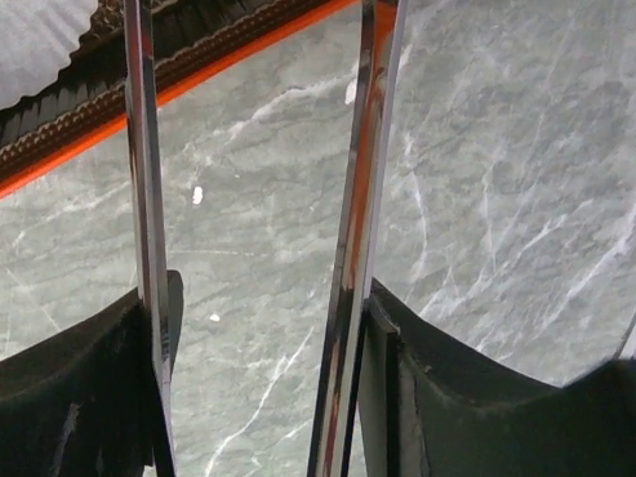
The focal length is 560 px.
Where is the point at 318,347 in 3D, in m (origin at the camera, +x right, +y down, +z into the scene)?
(-0.001, 0.057, 0.298)

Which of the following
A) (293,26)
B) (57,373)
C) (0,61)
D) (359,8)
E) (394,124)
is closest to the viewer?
(57,373)

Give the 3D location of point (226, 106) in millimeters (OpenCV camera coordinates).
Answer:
(-35, -50, 208)

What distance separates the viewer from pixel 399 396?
0.08 m

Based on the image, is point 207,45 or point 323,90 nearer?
point 207,45

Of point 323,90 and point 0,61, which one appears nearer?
point 0,61

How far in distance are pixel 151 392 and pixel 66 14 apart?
0.12 meters

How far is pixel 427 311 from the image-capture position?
1.003 ft

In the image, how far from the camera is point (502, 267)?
11.93 inches

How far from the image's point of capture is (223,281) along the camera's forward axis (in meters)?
0.26

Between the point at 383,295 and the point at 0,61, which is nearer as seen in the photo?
the point at 383,295

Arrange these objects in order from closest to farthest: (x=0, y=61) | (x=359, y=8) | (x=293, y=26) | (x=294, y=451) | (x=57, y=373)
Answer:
1. (x=57, y=373)
2. (x=293, y=26)
3. (x=0, y=61)
4. (x=359, y=8)
5. (x=294, y=451)

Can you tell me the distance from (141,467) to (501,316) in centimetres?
26.0

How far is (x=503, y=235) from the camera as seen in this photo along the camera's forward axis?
0.29 metres

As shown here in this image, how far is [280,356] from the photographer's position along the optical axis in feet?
0.96

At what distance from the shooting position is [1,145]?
0.498ft

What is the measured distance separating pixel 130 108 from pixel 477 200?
0.18m

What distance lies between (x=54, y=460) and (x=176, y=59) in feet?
0.37

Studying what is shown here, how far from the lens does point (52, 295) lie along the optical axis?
23.3cm

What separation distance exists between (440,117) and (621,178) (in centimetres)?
11.6

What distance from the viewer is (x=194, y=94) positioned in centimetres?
20.1

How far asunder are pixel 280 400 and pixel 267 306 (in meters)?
0.07

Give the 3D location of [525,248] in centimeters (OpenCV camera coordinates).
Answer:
(10.8, 0.5, 30.0)
